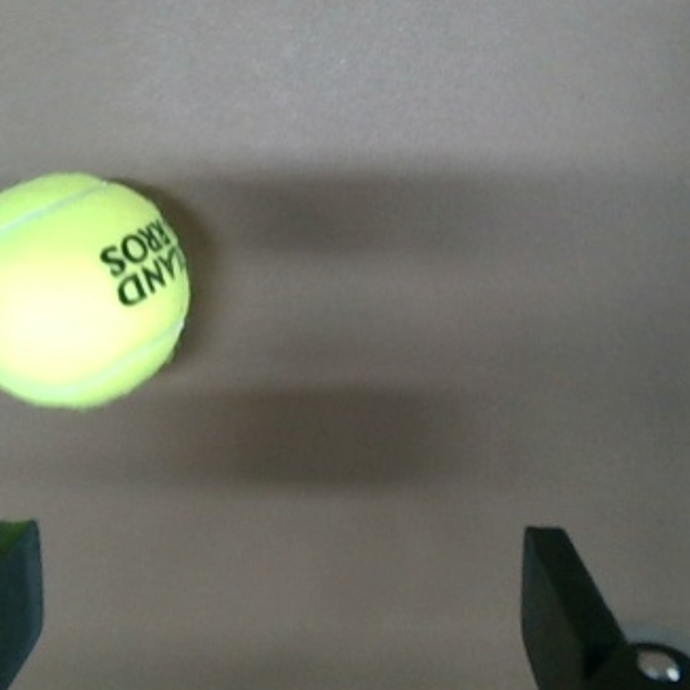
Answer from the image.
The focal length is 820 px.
the ball left or right of hand:
left
gripper advance to level with the ball:
4.3 centimeters
Up or down in image to aim the fingers at the ball:
up
